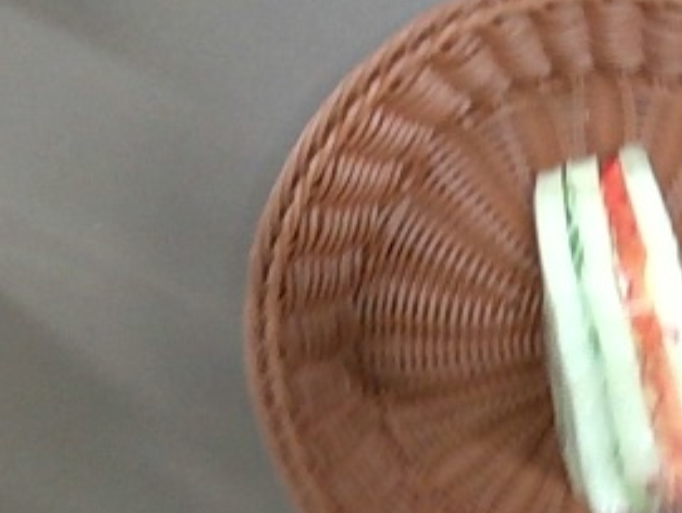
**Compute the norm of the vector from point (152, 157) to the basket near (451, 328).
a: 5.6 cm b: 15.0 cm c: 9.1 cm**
b

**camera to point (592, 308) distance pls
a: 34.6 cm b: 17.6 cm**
a

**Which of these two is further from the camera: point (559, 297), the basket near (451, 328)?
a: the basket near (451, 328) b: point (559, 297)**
a

